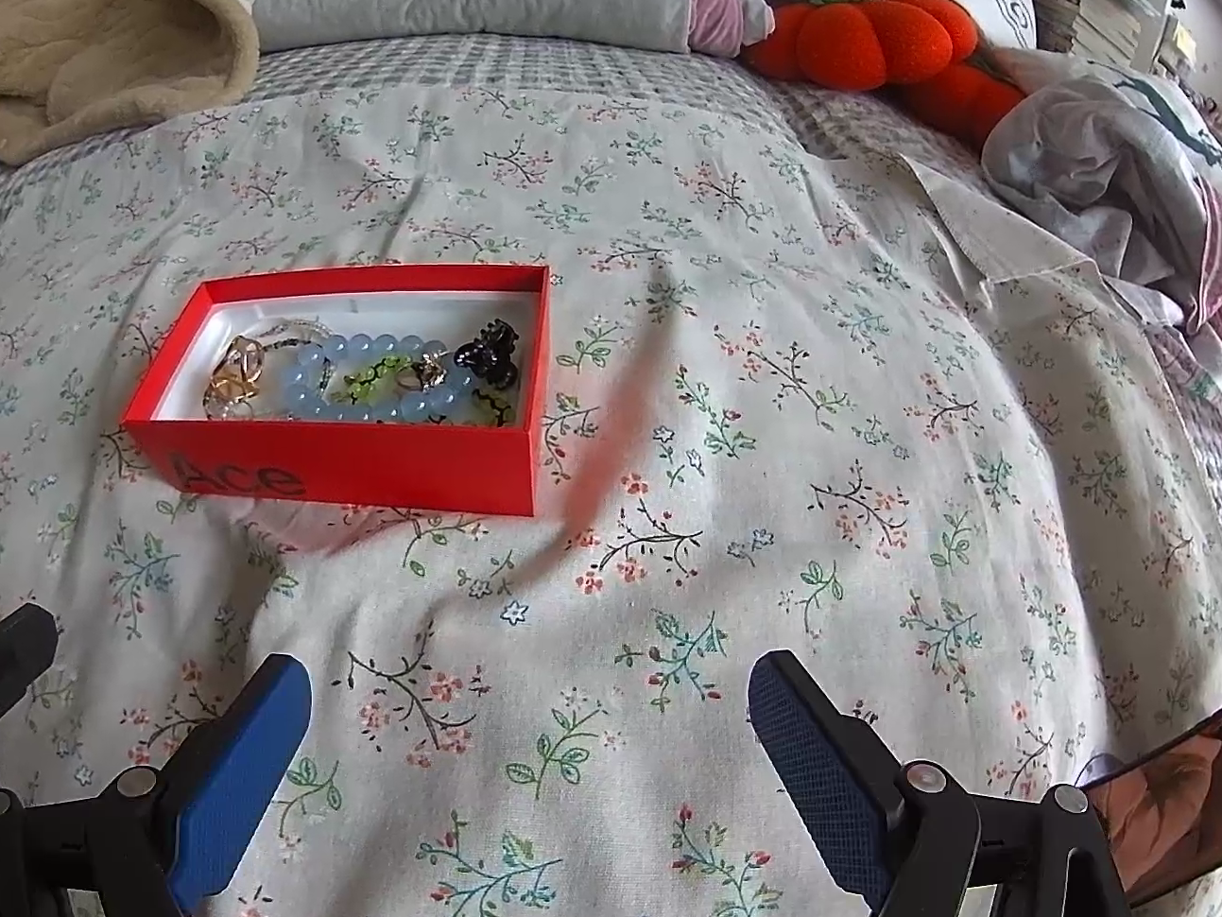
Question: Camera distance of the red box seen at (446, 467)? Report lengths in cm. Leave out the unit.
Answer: 21.5

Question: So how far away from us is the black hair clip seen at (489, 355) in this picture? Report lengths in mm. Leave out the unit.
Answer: 217

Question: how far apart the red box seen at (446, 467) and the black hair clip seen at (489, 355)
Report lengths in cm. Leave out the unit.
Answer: 4.5

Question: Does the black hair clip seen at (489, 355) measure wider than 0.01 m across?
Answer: Yes.

